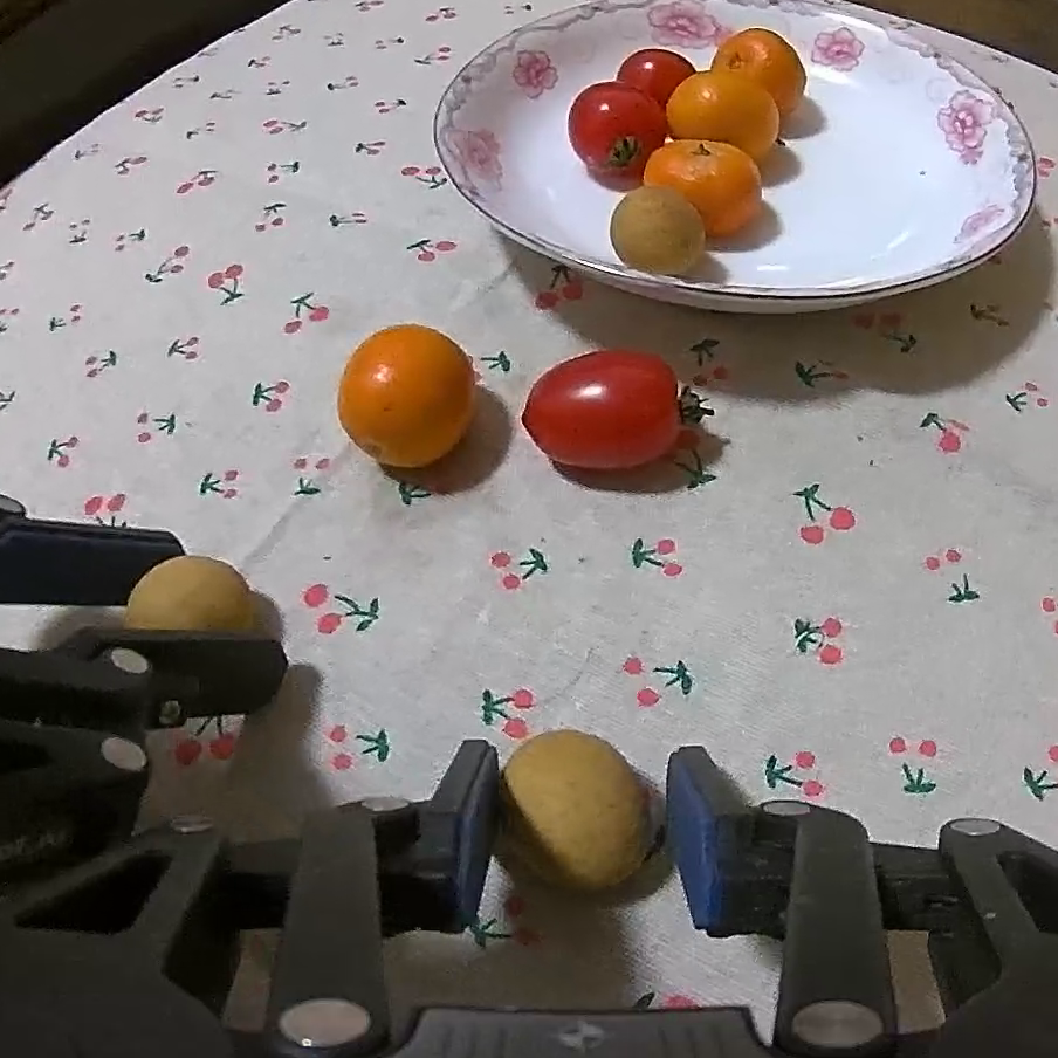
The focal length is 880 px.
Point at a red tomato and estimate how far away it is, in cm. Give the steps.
Location: (600, 406)
Opposite edges: (524, 410), (678, 410)
Apparent size = 678 - 524 = 154 px
Actual size ≈ 3.6 cm
Depth = focal length × actual size / apparent size = 880 × 3.6 / 154 = 20.6 cm
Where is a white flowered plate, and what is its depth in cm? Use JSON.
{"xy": [899, 174], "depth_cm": 25.8}
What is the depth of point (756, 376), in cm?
22.6
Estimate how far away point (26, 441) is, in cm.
23.5
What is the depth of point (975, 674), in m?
0.18
